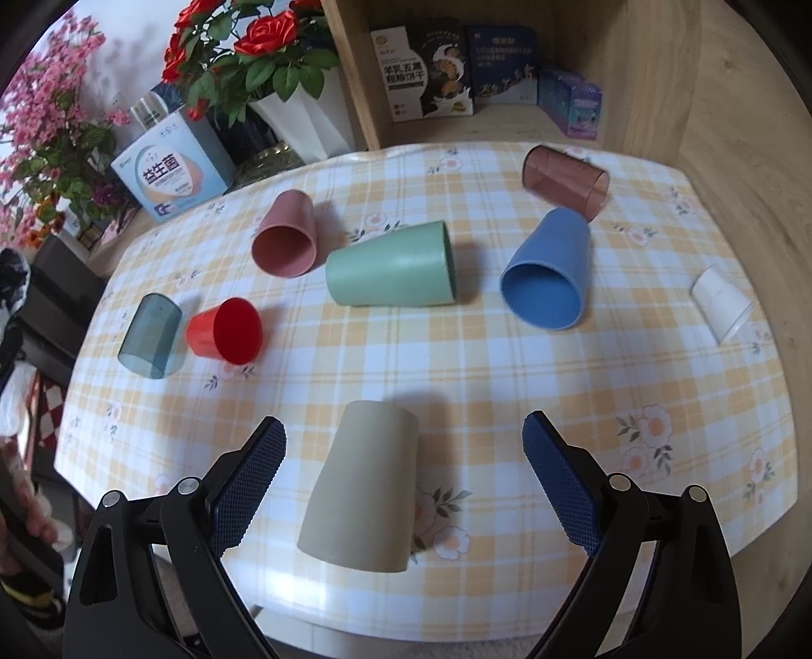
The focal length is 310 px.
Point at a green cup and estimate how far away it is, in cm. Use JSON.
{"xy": [391, 265], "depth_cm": 24.0}
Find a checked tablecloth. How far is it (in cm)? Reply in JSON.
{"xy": [457, 365], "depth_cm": 25.2}
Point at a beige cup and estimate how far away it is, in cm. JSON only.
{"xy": [363, 487], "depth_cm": 16.1}
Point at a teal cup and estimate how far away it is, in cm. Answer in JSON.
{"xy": [151, 336], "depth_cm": 28.2}
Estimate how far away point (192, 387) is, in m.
0.293
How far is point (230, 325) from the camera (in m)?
0.269
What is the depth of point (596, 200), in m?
0.281
